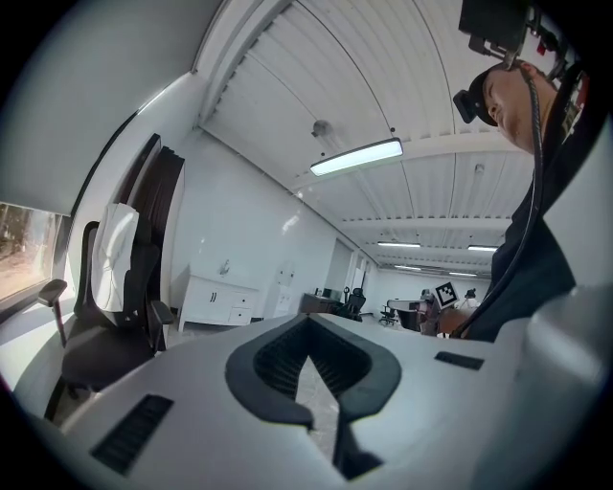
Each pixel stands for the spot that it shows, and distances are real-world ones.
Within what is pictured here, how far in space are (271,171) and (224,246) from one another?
5.246 ft

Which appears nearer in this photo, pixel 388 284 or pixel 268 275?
pixel 268 275

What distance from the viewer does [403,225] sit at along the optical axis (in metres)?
2.877

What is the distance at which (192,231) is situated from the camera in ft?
5.850

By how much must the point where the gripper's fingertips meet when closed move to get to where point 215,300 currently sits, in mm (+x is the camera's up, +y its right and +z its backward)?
(-680, -1202, -1527)

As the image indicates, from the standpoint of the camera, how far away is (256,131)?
70.91 inches

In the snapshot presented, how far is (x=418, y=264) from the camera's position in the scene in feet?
15.854

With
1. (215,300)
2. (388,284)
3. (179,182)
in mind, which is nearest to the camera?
(179,182)

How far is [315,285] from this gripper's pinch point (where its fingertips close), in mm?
3832

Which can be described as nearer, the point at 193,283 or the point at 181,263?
the point at 193,283

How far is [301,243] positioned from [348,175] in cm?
179.3

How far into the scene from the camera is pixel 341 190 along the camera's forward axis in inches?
107.97

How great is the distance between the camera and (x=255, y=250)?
254.7 centimetres

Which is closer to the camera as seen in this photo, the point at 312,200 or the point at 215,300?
the point at 215,300

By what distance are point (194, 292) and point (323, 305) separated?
2.501 m

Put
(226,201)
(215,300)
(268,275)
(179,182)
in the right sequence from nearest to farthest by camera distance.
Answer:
(179,182), (215,300), (226,201), (268,275)

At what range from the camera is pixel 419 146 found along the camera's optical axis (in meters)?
1.216

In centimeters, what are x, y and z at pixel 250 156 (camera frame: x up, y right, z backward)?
(154.8, -96.2, -217.2)

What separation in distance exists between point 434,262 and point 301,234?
533.1 cm

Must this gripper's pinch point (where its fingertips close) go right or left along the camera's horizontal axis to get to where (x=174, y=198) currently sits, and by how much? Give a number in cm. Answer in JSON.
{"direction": "left", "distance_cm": 126.7}

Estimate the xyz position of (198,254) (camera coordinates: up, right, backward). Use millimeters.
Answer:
(-132, -1609, -1867)

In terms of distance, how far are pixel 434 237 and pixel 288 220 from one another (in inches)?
153.12

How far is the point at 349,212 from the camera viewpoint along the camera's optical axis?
11.533 ft

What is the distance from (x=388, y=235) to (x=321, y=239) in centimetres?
214.3

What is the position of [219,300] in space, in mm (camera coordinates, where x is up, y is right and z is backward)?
(-732, -1147, -1683)

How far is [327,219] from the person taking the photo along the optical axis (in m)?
3.787

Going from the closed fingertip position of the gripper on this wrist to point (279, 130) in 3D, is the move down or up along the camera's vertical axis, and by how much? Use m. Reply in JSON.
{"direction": "up", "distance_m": 1.707}
